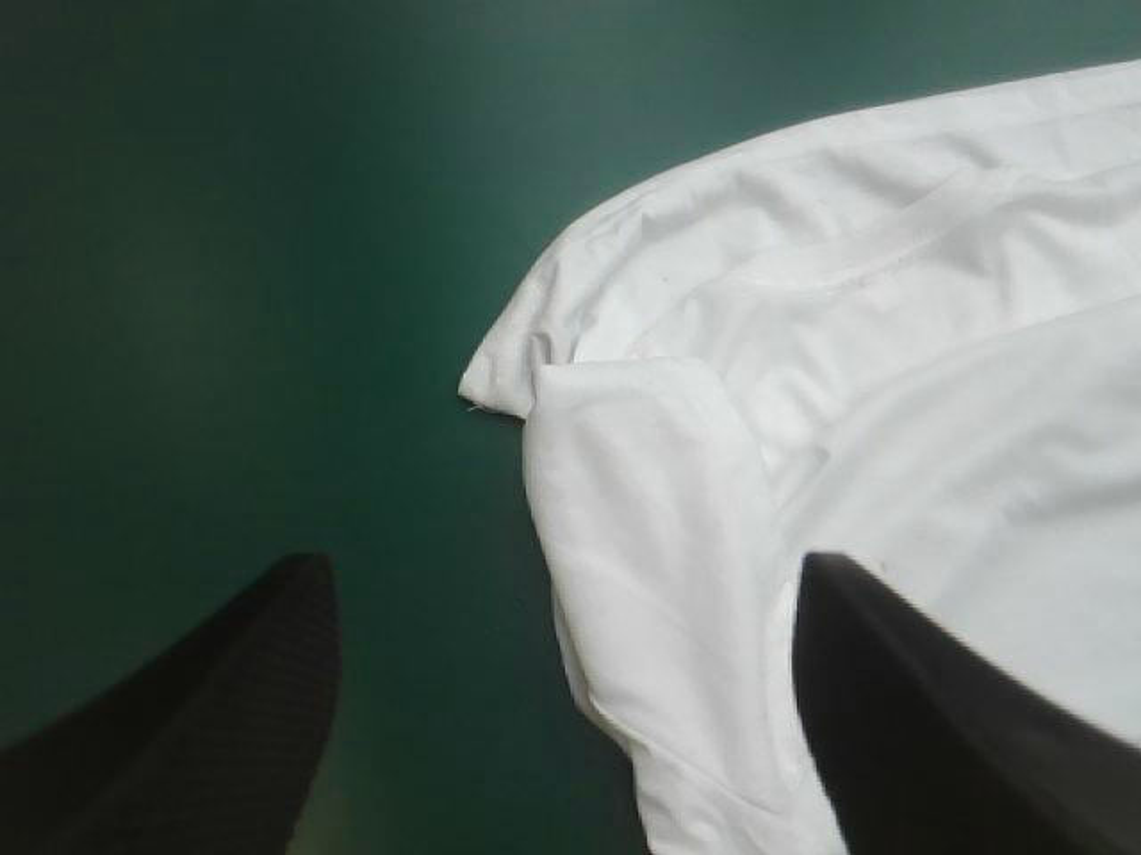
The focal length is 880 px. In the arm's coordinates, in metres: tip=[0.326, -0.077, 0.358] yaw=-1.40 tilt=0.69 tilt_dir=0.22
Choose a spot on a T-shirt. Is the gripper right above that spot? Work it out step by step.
T-shirt: at (845, 333)
Going straight down, the gripper lands at: (597, 660)
Offset right in the image ≈ 0.122 m
Offset up in the image ≈ 0.145 m
Image right, in the arm's axes = (cos(yaw), sin(yaw)) = (cos(-1.40), sin(-1.40)) = (0.170, -0.985)
Image up, in the arm's axes = (-sin(yaw), cos(yaw)) = (0.985, 0.170)
Move = offset right × image right + offset up × image up = 0.122 × (0.170, -0.985) + 0.145 × (0.985, 0.170) = (0.164, -0.096) m
Target = tip + move = (0.326, -0.077) + (0.164, -0.096) = (0.490, -0.173) m
Length of the move = √(0.164² + (-0.096)²) = 0.190 m
Lined up (within 0.02 m)? 0.190 ≥ 0.02, so no
